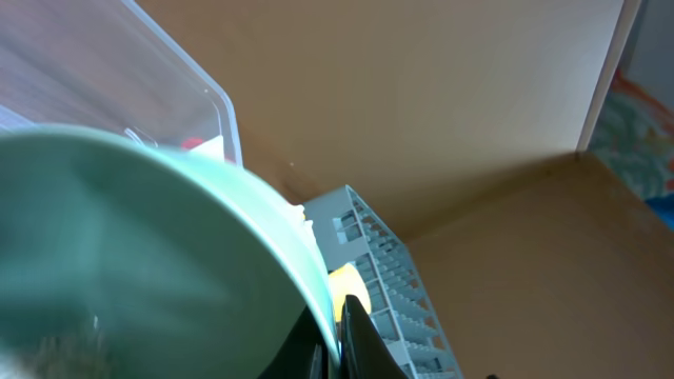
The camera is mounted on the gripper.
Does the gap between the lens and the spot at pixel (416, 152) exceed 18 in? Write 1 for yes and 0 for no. 1
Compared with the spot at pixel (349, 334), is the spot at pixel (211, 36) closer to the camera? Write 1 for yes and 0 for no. 0
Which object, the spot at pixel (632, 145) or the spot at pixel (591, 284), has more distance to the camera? the spot at pixel (632, 145)
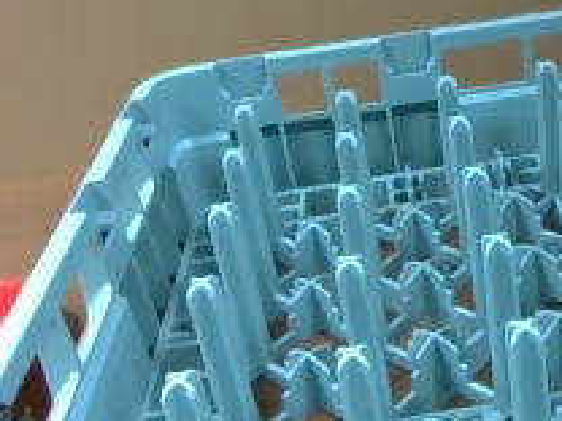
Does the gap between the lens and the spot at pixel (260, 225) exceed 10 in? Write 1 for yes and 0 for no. 1
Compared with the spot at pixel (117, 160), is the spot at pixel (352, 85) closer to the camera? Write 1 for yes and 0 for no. 0
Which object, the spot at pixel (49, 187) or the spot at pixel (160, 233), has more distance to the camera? the spot at pixel (49, 187)
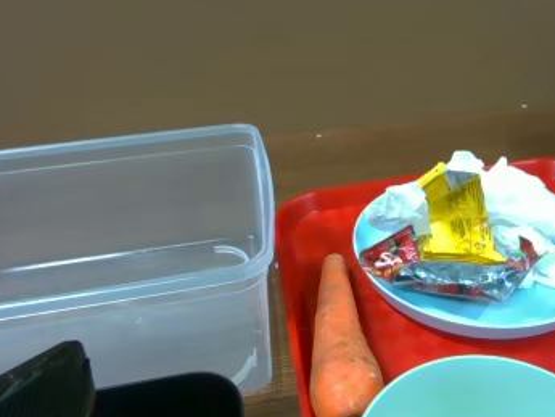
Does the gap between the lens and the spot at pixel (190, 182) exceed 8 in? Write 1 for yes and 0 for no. 1
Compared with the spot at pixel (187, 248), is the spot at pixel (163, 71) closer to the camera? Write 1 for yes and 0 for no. 0
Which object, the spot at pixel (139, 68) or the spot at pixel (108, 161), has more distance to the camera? the spot at pixel (139, 68)
